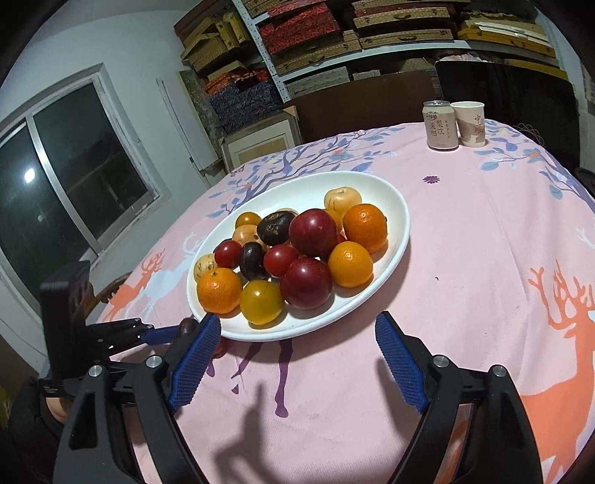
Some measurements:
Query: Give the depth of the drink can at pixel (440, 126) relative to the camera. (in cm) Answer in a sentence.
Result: The drink can at pixel (440, 126) sits 30.4 centimetres from the camera.
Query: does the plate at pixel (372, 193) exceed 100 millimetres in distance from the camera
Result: Yes
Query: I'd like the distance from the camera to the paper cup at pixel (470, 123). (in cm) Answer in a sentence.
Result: Measured from the camera, the paper cup at pixel (470, 123) is 27.6 centimetres away.
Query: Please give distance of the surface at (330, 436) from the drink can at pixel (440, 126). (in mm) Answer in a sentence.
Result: The distance from the surface at (330, 436) to the drink can at pixel (440, 126) is 456 millimetres.
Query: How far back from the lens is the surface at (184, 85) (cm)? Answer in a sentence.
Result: The estimated depth of the surface at (184, 85) from the camera is 119.1 centimetres.
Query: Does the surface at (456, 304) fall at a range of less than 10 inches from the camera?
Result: Yes
